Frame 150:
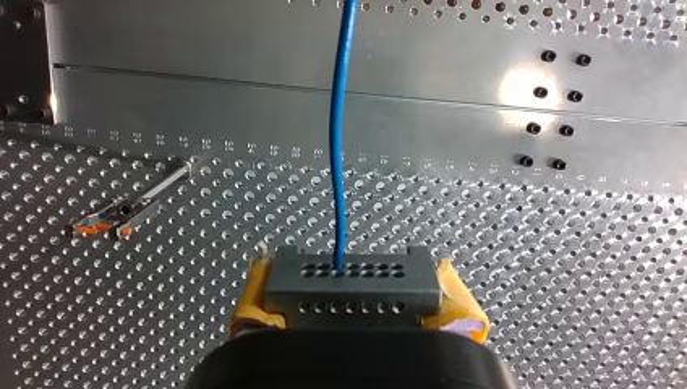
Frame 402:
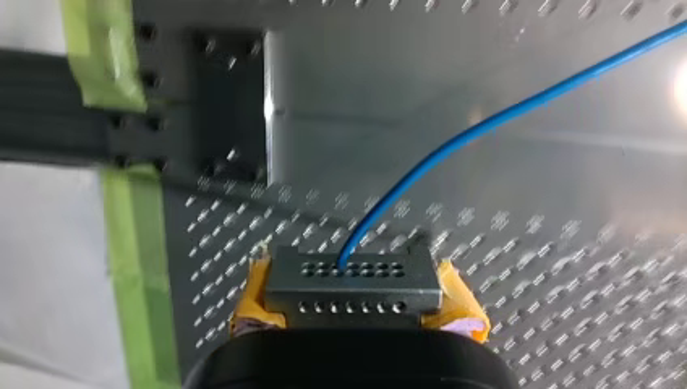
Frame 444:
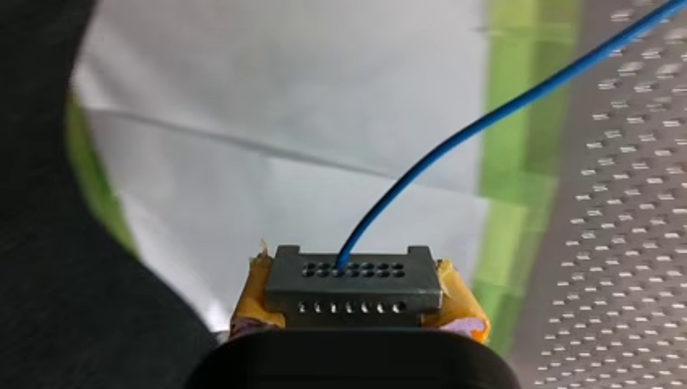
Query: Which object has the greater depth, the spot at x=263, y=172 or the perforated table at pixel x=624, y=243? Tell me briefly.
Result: Probably the spot at x=263, y=172.
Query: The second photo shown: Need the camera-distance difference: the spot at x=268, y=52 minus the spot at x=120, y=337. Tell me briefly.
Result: Just about -11.0 centimetres.
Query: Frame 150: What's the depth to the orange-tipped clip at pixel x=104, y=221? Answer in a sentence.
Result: That's 29.6 centimetres.
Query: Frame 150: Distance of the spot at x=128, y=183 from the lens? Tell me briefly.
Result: Around 44.4 centimetres.
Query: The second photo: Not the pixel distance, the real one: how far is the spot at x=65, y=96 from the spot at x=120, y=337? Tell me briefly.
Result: Looks like 19.7 centimetres.
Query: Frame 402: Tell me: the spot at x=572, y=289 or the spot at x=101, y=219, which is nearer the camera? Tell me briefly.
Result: the spot at x=572, y=289
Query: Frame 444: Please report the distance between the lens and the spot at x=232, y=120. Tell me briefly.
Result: Close to 42.6 centimetres.
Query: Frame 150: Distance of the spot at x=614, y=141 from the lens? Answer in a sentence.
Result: The spot at x=614, y=141 sits about 43.7 centimetres away.
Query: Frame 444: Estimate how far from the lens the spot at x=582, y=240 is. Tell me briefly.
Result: Maybe 36.1 centimetres.
